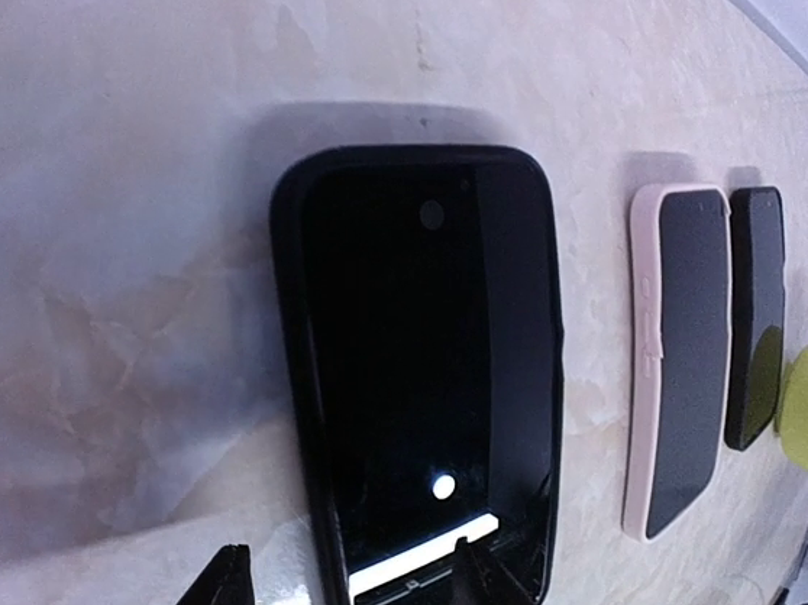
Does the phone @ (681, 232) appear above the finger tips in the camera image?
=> Yes.
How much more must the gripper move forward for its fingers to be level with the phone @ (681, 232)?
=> Roughly 96 millimeters.
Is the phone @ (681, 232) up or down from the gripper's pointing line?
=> Up.
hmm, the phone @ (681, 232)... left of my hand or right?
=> Right.
